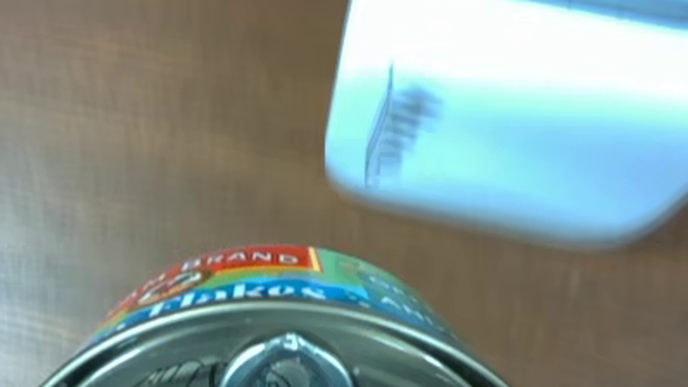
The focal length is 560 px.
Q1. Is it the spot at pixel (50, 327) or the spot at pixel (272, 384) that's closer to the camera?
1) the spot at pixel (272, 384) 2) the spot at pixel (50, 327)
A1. 1) the spot at pixel (272, 384)

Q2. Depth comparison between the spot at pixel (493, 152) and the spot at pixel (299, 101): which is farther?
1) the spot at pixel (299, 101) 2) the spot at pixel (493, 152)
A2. 1) the spot at pixel (299, 101)

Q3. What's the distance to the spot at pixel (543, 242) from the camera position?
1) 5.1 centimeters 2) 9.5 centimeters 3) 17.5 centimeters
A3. 3) 17.5 centimeters

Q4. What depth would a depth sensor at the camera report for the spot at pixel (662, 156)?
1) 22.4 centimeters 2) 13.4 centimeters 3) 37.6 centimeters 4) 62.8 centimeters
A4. 2) 13.4 centimeters

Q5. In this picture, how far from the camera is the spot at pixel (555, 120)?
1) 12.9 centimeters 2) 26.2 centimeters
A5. 1) 12.9 centimeters

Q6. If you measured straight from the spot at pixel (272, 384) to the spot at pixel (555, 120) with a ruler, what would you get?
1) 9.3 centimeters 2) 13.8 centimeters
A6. 1) 9.3 centimeters

